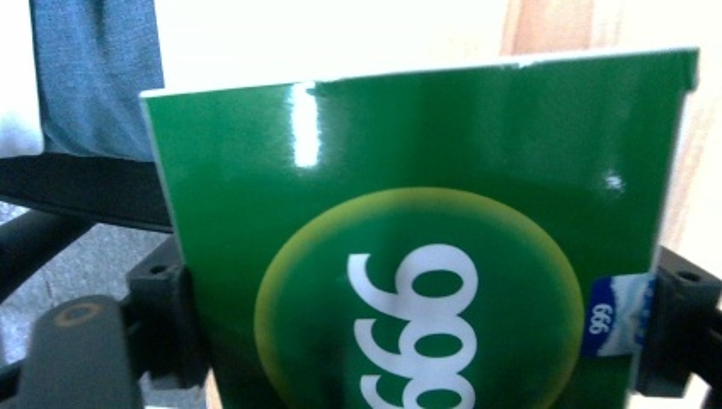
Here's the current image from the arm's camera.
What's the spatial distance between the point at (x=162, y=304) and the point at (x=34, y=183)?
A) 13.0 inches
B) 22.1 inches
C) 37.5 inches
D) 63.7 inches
A)
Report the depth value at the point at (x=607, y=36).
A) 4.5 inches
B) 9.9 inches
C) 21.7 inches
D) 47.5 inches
A)
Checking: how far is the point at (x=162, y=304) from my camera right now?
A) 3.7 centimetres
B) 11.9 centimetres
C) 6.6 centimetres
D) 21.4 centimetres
C)
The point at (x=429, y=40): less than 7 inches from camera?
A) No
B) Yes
B)
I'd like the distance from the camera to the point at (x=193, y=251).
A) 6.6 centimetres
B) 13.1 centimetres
A)
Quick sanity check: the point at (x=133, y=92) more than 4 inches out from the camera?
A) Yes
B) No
A)
